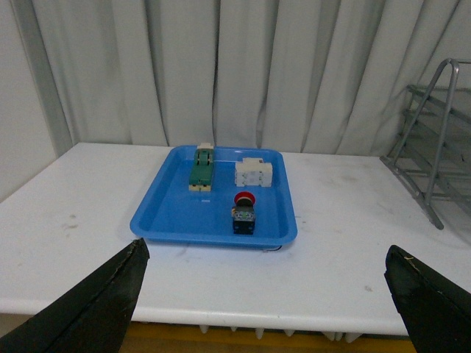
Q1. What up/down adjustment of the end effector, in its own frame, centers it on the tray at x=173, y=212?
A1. It's 245 mm down.

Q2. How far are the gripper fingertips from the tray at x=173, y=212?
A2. Looks like 447 mm.

